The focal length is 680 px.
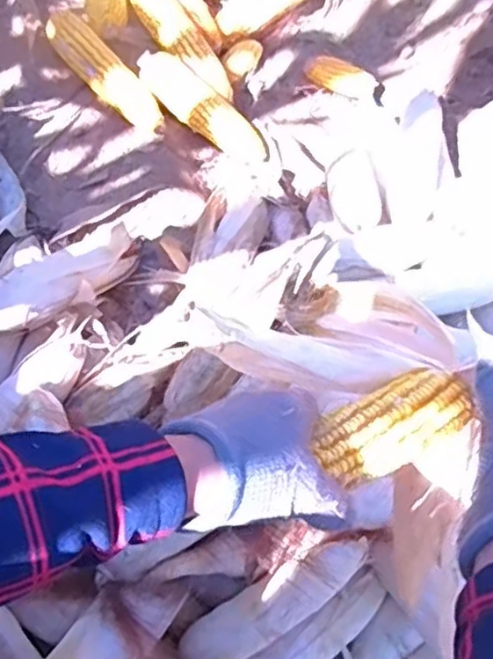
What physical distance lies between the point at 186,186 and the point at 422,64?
0.393 meters

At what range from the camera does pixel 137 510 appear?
0.293 meters

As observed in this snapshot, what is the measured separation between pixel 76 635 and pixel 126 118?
1.935 ft

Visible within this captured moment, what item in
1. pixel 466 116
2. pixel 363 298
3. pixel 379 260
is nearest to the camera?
pixel 363 298

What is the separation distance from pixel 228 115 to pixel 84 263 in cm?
28.9

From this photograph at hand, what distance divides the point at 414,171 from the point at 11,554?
70.0cm

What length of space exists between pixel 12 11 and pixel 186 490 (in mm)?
799

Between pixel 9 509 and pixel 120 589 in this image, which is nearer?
pixel 9 509

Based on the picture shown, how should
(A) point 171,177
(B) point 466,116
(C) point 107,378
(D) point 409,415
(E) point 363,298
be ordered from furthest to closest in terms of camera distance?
(B) point 466,116
(A) point 171,177
(C) point 107,378
(E) point 363,298
(D) point 409,415

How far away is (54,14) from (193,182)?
0.941 ft

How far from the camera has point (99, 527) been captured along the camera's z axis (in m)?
0.286

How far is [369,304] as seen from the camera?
578 millimetres

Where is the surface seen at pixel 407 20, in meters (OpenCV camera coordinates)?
(0.223, -0.432, 0.978)

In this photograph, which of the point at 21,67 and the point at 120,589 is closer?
the point at 120,589

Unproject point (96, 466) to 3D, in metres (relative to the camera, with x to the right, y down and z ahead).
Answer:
(-0.064, 0.058, 0.284)

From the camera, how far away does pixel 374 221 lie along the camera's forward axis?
2.561ft

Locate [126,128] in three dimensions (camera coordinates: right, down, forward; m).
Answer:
(-0.152, -0.252, 0.843)

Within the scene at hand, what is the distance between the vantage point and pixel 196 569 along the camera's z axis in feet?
2.016

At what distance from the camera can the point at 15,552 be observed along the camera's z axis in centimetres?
26.5

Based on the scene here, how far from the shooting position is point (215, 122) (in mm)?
851

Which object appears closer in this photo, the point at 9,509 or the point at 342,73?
the point at 9,509

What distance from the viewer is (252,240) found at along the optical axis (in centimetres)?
76.8

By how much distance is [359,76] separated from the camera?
0.922 metres
